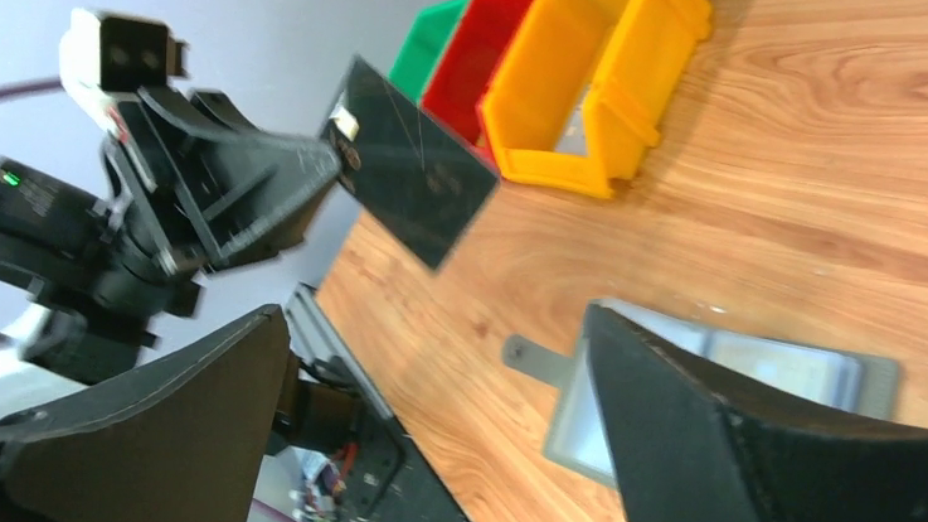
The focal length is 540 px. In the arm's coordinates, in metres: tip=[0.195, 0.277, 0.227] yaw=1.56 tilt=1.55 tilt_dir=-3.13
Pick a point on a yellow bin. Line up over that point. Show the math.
Yellow bin: pixel (602, 3)
Where the gripper would land: (760, 473)
Offset right in the picture ≈ 0.023 m (measured parallel to the ground, though from here the point appears left of the landing spot)
Offset up in the picture ≈ 0.364 m
Picture right, in the arm's axes = (cos(yaw), sin(yaw)) = (cos(1.56), sin(1.56)) = (0.011, 1.000)
Picture up, in the arm's axes = (-sin(yaw), cos(yaw)) = (-1.000, 0.011)
Move = offset right × picture right + offset up × picture up = 0.023 × (0.011, 1.000) + 0.364 × (-1.000, 0.011) = (-0.364, 0.027) m
Target = tip + move = (0.195, 0.277) + (-0.364, 0.027) = (-0.169, 0.304) m
Distance to move = √((-0.364)² + 0.027²) = 0.365 m
Already lined up (within 0.02 m)? 0.365 ≥ 0.02, so no
